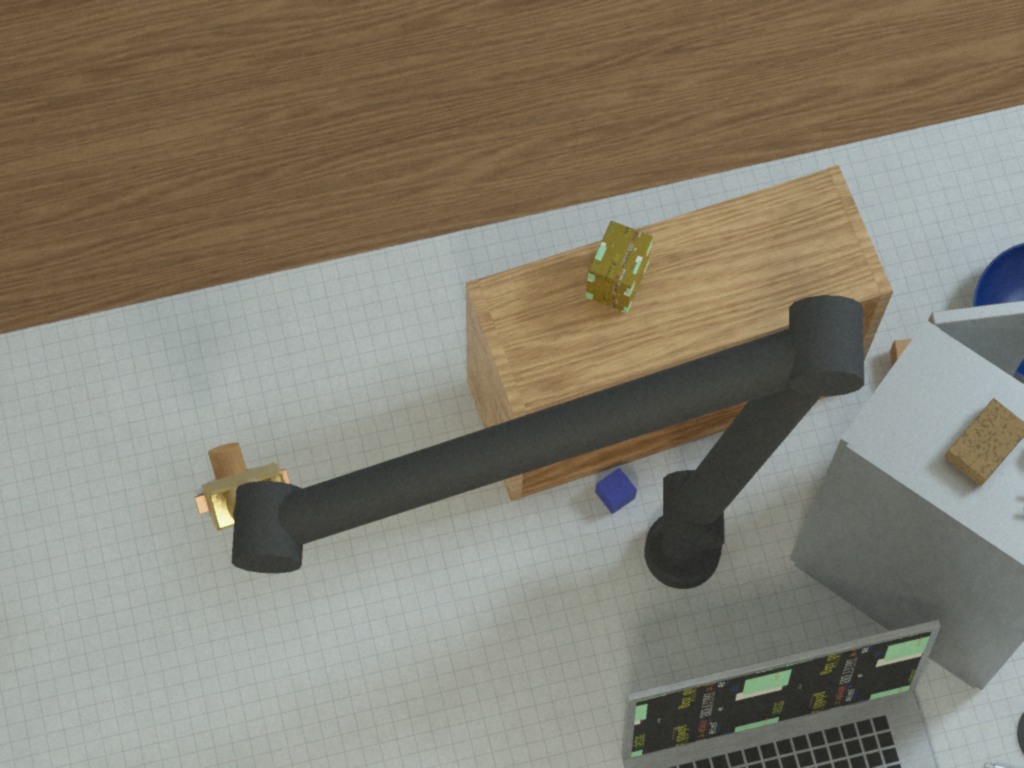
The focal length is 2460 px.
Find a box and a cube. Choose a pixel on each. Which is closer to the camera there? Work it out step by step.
Box: at (618, 266), depth ≈ 257.8 cm
Cube: at (615, 490), depth ≈ 286.3 cm
Comparison: 257.8 < 286.3
Closer: box
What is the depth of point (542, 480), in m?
2.888
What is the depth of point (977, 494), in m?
2.443
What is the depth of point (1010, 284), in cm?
298.2
